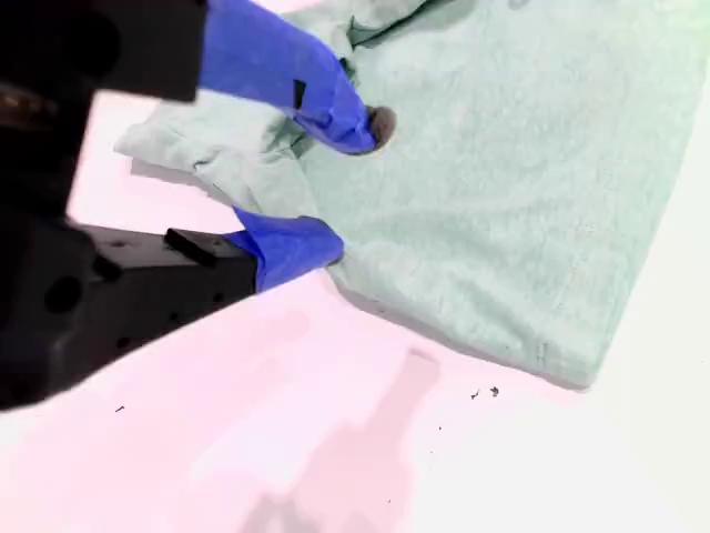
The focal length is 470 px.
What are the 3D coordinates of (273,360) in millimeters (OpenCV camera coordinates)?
(-42, 45, 190)

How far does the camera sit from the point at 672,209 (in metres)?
0.15

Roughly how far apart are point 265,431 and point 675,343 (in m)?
0.14

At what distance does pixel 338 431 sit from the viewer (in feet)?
0.55

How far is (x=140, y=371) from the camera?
0.22 meters

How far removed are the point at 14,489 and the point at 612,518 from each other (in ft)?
0.81

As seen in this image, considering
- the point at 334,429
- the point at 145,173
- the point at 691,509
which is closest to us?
the point at 691,509

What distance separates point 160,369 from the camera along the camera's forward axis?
21.4 centimetres

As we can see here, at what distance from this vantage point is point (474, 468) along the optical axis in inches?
5.69

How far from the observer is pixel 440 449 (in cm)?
15.1

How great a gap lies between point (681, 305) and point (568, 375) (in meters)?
0.04

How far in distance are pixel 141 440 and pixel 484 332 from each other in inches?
6.07

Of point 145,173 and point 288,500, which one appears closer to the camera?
point 288,500

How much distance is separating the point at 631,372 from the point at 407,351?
0.07 m

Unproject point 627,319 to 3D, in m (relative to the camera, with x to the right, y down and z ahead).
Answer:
(0.071, 0.020, 0.140)

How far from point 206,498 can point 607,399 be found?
0.14 m

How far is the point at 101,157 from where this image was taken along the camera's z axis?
0.30 metres

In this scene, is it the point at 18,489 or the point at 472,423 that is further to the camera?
the point at 18,489

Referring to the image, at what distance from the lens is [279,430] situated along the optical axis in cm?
17.7

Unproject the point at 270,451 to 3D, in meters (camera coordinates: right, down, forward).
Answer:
(-0.040, 0.078, 0.175)

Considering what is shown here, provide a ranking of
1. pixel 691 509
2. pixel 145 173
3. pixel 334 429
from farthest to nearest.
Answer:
pixel 145 173 → pixel 334 429 → pixel 691 509

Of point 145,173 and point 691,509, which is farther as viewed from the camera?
point 145,173

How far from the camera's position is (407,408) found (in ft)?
0.53
